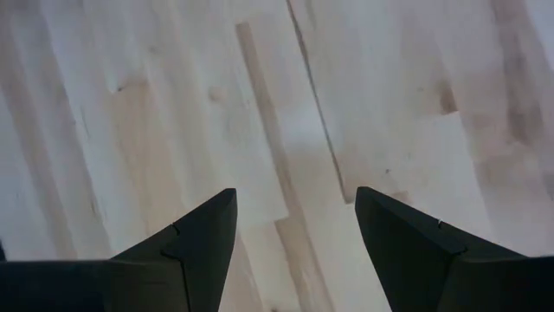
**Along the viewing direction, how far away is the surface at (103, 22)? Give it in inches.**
9.7 in

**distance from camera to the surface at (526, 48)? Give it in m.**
0.172 m

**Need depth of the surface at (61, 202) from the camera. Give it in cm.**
27.6 cm

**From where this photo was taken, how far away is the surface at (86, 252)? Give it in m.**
0.274 m

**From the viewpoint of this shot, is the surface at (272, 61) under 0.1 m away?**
no

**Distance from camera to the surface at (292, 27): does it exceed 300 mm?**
no

